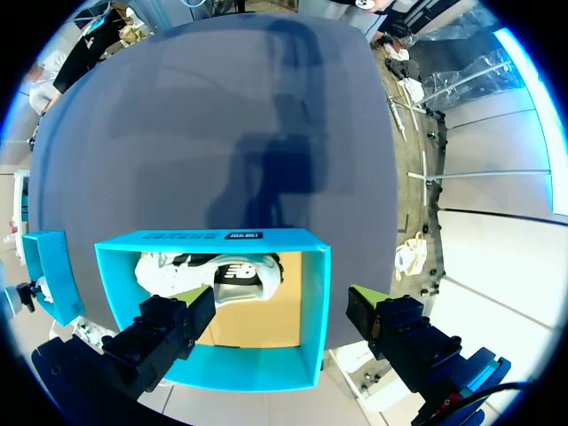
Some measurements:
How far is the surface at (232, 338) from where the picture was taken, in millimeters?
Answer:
363 millimeters.
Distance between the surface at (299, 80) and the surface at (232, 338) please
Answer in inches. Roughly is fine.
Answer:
24 inches.
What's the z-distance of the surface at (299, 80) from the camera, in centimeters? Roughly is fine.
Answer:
34 centimeters.
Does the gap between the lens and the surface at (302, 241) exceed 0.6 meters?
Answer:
No.
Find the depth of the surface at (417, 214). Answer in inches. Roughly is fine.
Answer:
49 inches.
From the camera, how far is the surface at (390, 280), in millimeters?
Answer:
402 millimeters.
